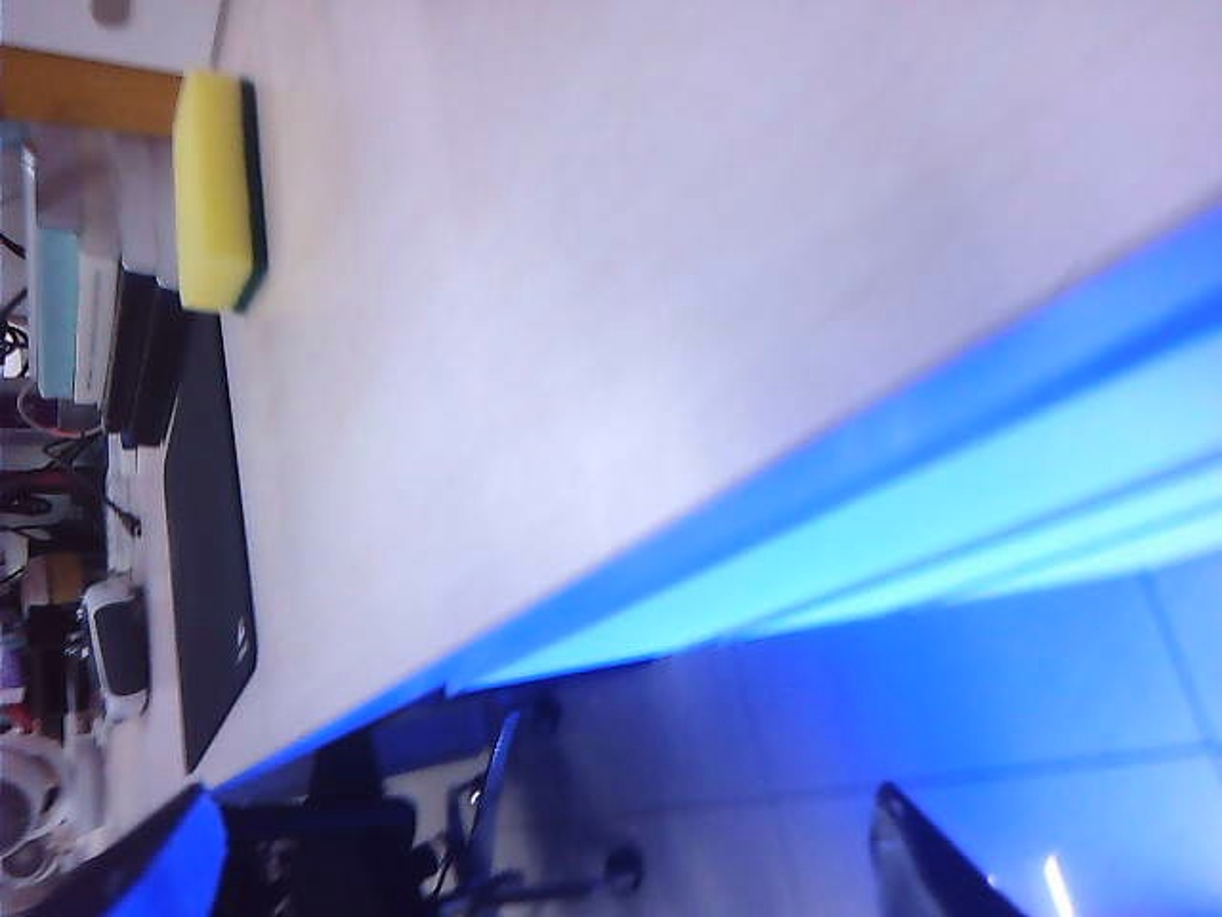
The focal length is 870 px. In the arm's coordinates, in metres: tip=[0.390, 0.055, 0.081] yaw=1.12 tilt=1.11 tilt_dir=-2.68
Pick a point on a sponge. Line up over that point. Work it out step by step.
Sponge: at (218, 182)
Where the gripper would land: (868, 733)
Error right in the image ≈ -0.387 m
Error up in the image ≈ 0.179 m
Image right, in the arm's axes = (cos(yaw), sin(yaw)) = (cos(1.12), sin(1.12)) = (0.436, 0.900)
Image up, in the arm's axes = (-sin(yaw), cos(yaw)) = (-0.900, 0.436)
Move = error right * image right + error up * image up = -0.387 * (0.436, 0.900) + 0.179 * (-0.900, 0.436) = (-0.330, -0.270) m
Target = tip + move = (0.390, 0.055) + (-0.330, -0.270) = (0.060, -0.215) m
Length of the move = sqrt((-0.330)^2 + (-0.270)^2) = 0.426 m
Lined up before the move (within 0.02 m)? 0.426 >= 0.02, so no
